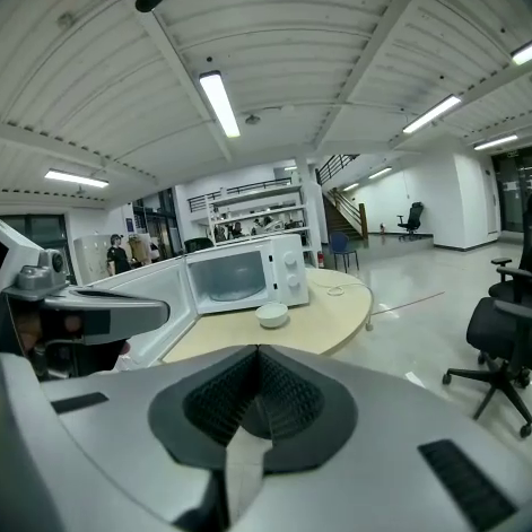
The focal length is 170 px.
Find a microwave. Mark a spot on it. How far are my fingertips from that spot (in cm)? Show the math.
Where the fingertips would meet: pixel (248, 342), depth: about 10.7 cm
Microwave: pixel (252, 273), depth: about 87.0 cm
Ahead = object depth - fingertip depth = 87.0 - 10.7 = 76.3 cm
Right of the fingertips: about -2.6 cm
Down from the fingertips: about 0.6 cm
Distance = sqrt(ahead^2 + right^2 + down^2) = sqrt(76.3^2 + (-2.6)^2 + 0.6^2) = 76.3 cm
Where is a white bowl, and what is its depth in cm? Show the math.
Pixel: (271, 316)
Edges: (256, 315), (287, 315)
Size in the image = 287 - 256 = 31 px
Real size: about 9.2 cm
Distance = focal length * real size / size in the image = 170 * 9.2 / 31 = 50.5 cm
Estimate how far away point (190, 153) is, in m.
3.012
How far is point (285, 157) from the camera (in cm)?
351.3
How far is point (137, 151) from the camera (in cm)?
235.7
